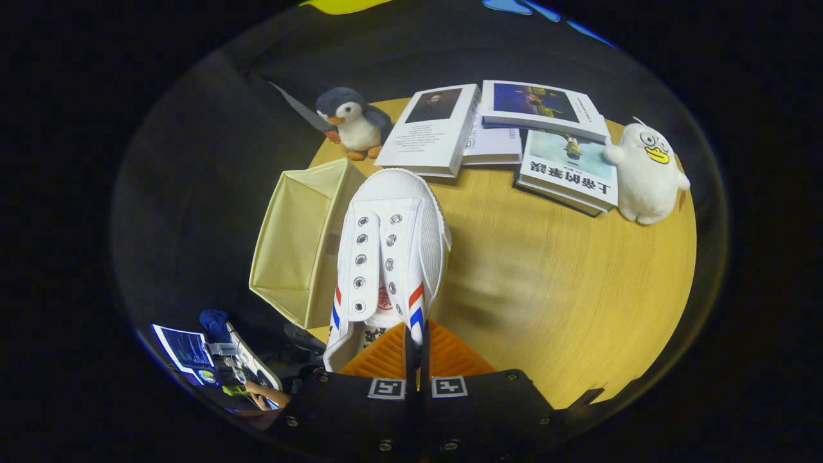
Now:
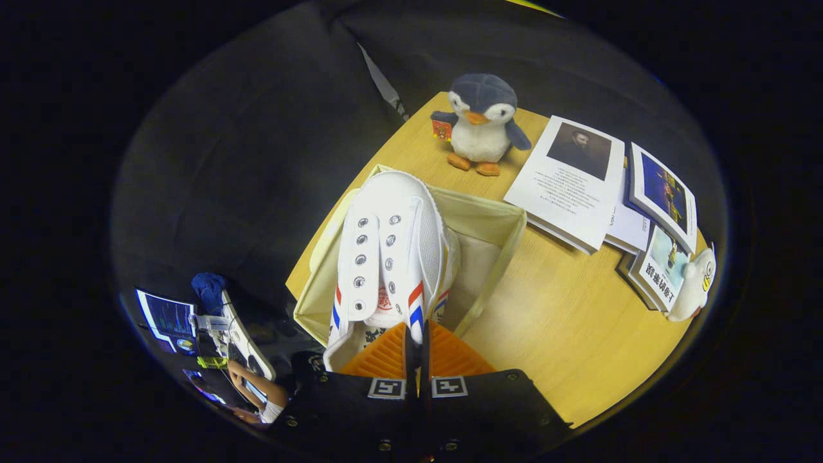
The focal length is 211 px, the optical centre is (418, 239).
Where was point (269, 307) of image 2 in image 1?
[275, 337]
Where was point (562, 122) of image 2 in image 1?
[421, 94]
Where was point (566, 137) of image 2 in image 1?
[422, 103]
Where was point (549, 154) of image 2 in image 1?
[407, 121]
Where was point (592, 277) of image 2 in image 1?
[487, 200]
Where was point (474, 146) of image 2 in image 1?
[352, 139]
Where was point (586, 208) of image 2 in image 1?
[433, 142]
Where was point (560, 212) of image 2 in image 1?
[412, 155]
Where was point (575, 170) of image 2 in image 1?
[425, 121]
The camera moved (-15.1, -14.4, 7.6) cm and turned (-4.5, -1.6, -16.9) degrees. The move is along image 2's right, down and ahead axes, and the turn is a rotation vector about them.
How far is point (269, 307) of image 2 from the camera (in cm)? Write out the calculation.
In image 1: (275, 337)
Lens distortion: too large to triangulate
Estimated depth ≈ 99.1 cm
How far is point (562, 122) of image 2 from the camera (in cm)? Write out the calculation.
In image 1: (421, 94)
Lens distortion: too large to triangulate
Estimated depth ≈ 29.1 cm
